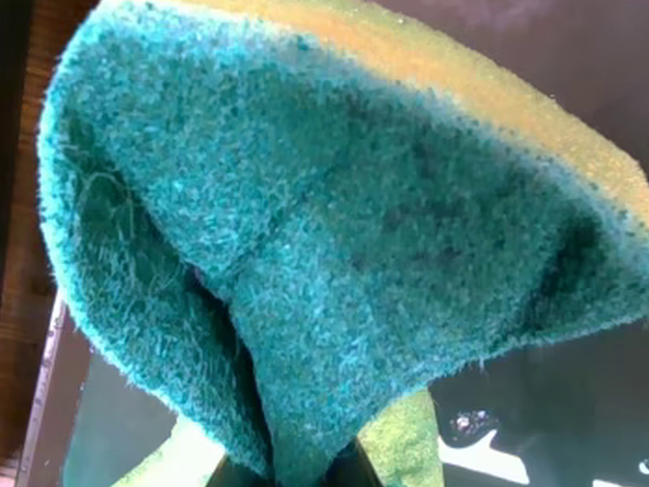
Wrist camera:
Pixel (404,222) has a depth from the camera of 64 millimetres.
The segment joining pixel (452,196) and pixel (404,222) has a length of 6 millimetres.
Pixel (421,443) lies at roughly 113 millimetres from the camera.
The distance between the lens and pixel (620,287) is 64 millimetres.
The camera depth at pixel (452,196) is 62 millimetres.
The segment joining pixel (620,287) and pixel (421,443) has a length of 60 millimetres.
Pixel (118,244) appears at a camera distance of 66 millimetres.
